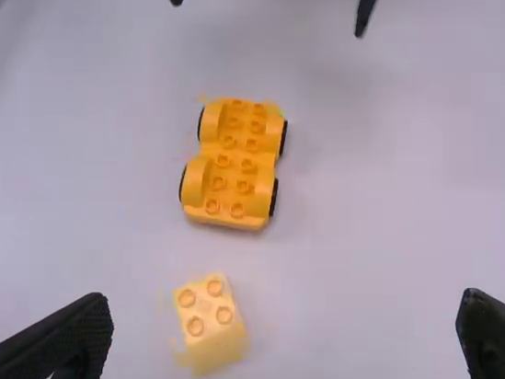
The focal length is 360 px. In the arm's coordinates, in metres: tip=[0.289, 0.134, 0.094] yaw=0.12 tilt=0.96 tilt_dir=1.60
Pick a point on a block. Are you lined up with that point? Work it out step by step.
Block: pixel (211, 324)
Where the gripper would land, going straight down: (256, 347)
Error right in the picture ~ -0.026 m
Error up in the picture ~ 0.010 m
Picture right, in the arm's axes = (cos(yaw), sin(yaw)) = (cos(0.12), sin(0.12)) = (0.993, 0.120)
Picture up, in the arm's axes = (-sin(yaw), cos(yaw)) = (-0.120, 0.993)
Move = error right * picture right + error up * picture up = -0.026 * (0.993, 0.120) + 0.010 * (-0.120, 0.993) = (-0.027, 0.007) m
Target = tip + move = (0.289, 0.134) + (-0.027, 0.007) = (0.262, 0.141) m
Distance to move = sqrt((-0.027)**2 + 0.007**2) = 0.028 m
Lined up (within 0.02 m)? 0.028 >= 0.02, so no
